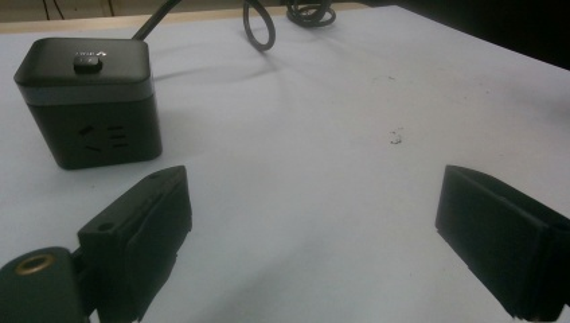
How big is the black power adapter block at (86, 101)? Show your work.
Physical size ~ 7.6 cm
Endpoints: (78, 39), (95, 166)
Size in pixels = sqrt((95 - 78)**2 + (166 - 39)**2) = 128 px
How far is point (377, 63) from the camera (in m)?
0.372
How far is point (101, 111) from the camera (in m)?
0.156
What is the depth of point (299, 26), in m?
0.431
